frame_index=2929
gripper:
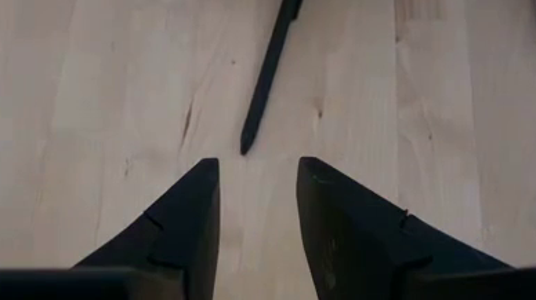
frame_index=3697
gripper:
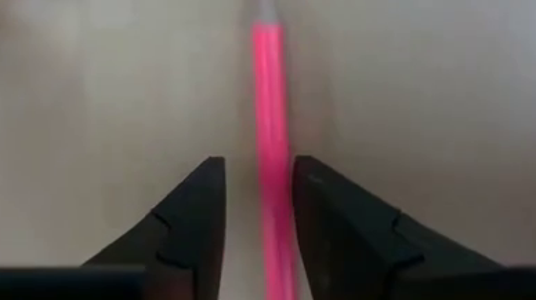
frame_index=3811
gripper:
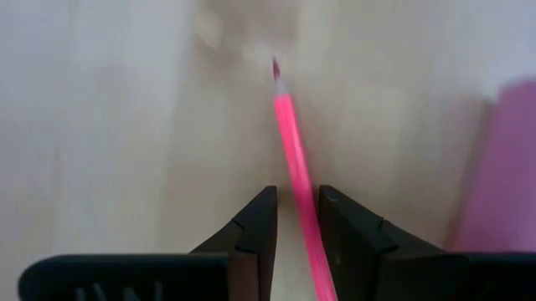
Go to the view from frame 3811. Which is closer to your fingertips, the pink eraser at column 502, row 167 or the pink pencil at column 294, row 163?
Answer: the pink pencil
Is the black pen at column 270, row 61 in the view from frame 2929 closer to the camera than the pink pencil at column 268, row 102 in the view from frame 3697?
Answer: nope
